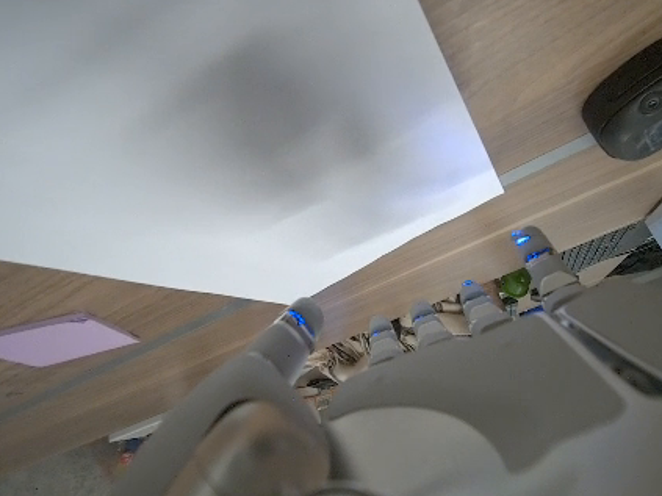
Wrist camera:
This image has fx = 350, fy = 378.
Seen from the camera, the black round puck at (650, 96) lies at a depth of 15.5 centimetres.
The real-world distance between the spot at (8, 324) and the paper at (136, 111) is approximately 19.9 centimetres.
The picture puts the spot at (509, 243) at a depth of 34.7 centimetres.
